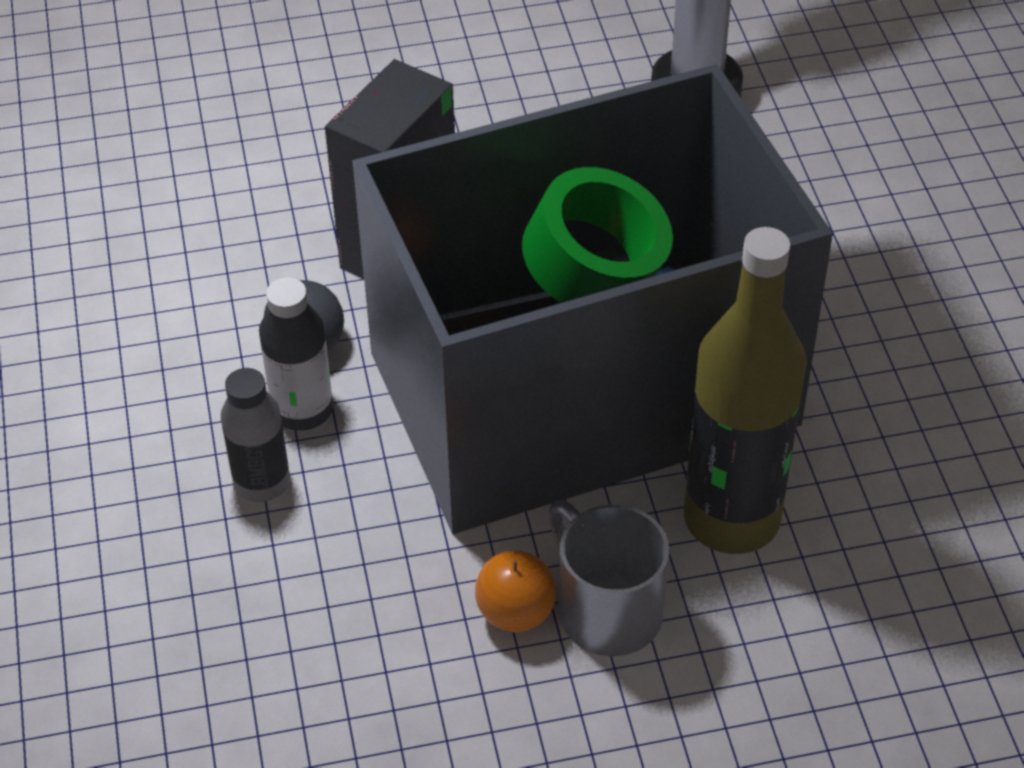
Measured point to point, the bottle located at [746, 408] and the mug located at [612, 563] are 0.2 m apart.
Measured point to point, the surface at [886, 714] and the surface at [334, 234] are 0.6 m apart.
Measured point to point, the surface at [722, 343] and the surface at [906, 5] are 0.7 m apart.
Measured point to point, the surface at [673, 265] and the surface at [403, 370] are 0.3 m apart.
